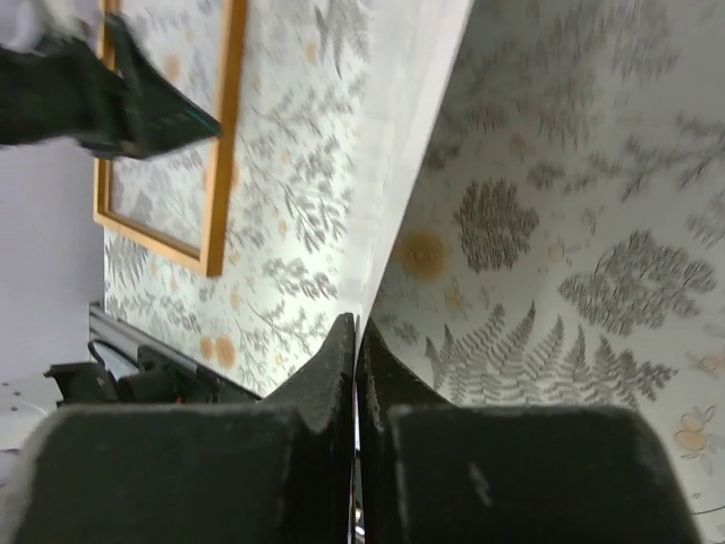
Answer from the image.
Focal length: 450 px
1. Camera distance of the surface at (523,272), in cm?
Approximately 28.7 cm.
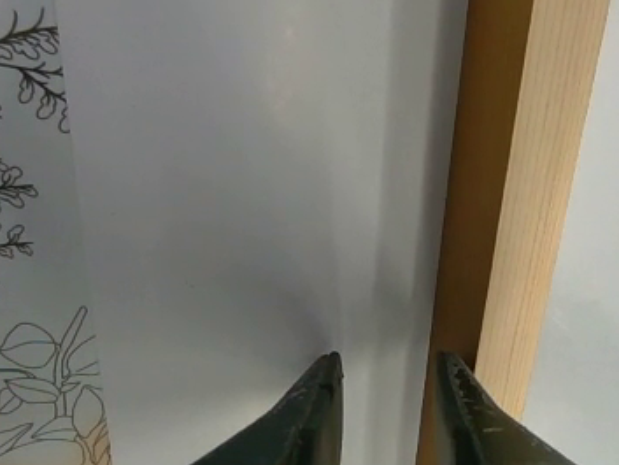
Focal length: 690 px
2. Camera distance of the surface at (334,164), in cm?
Approximately 13.1 cm.
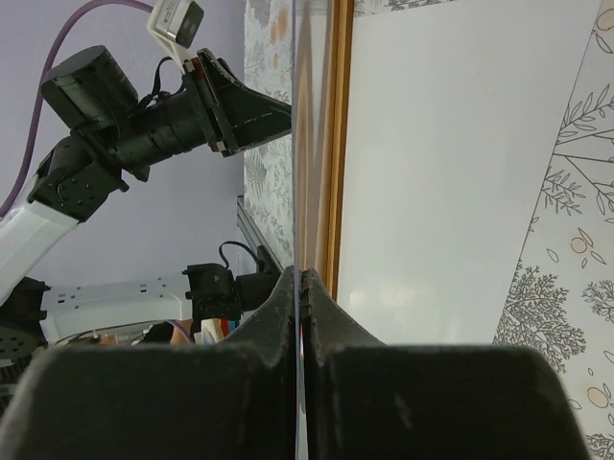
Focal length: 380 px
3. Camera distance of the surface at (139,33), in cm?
Approximately 67.9 cm.
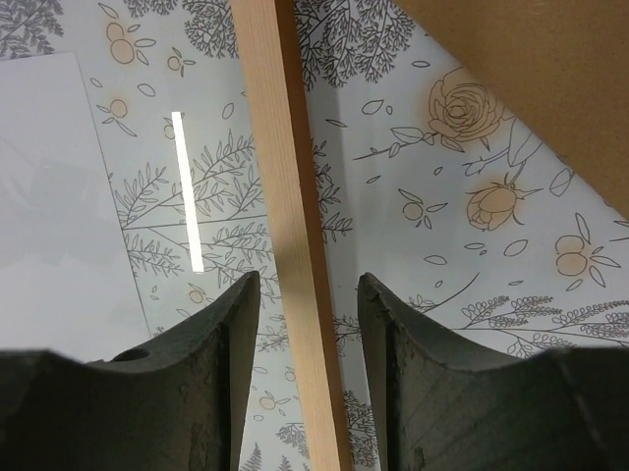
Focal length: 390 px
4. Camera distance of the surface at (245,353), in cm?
Approximately 11.3 cm.
